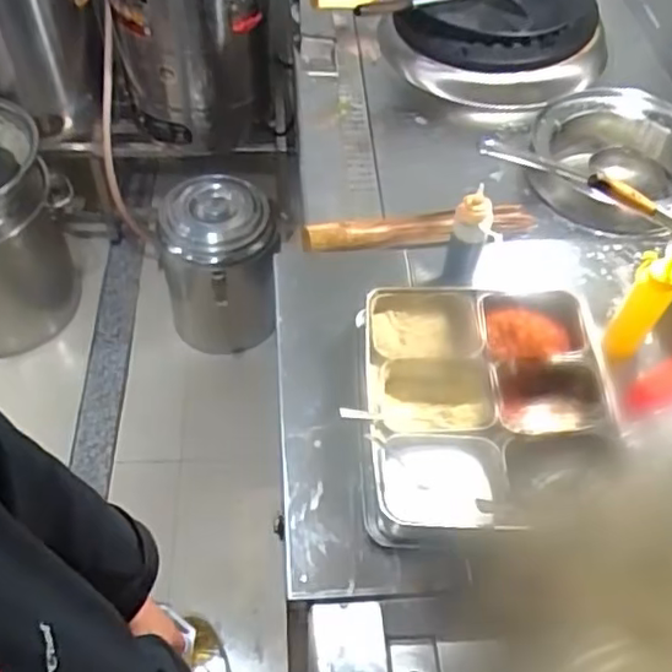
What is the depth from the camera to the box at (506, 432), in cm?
86.5
